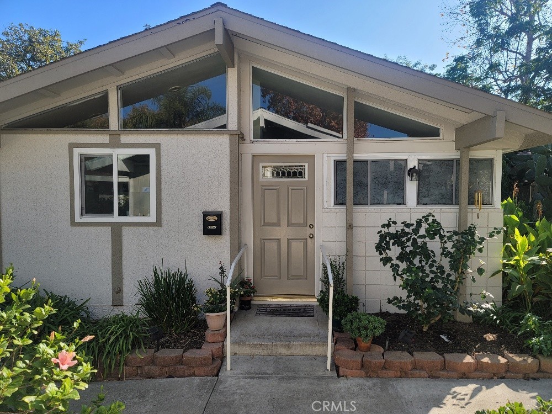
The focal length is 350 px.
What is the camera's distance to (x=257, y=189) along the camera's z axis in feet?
16.8

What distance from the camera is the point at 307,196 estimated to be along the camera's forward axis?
16.7 feet

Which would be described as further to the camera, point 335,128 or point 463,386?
point 335,128

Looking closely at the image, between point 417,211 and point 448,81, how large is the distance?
6.00ft

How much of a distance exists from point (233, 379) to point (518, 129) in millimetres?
4271

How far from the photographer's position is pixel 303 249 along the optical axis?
202 inches

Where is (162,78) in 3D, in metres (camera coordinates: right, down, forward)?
(-1.56, -1.77, 4.77)

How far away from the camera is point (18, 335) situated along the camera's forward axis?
6.86ft

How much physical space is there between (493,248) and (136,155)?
5.11 m

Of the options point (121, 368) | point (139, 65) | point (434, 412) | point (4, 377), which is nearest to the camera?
point (4, 377)

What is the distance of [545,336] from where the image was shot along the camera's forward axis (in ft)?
12.3

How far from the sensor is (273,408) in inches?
122

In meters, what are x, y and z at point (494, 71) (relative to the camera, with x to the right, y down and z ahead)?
(8.11, -5.02, 12.82)

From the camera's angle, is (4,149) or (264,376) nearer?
(264,376)

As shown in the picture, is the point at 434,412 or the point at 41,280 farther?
the point at 41,280

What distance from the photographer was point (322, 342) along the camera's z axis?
392cm

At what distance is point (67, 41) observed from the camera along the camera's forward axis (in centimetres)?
1628

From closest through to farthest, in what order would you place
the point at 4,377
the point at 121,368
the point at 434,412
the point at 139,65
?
the point at 4,377 < the point at 434,412 < the point at 121,368 < the point at 139,65

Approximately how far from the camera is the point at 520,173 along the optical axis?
8.44 meters

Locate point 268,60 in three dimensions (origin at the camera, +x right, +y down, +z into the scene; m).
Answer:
(-0.10, -2.03, 4.82)

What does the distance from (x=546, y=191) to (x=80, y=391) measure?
361 inches

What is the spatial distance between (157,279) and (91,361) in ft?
3.62

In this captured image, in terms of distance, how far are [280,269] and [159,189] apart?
6.77ft
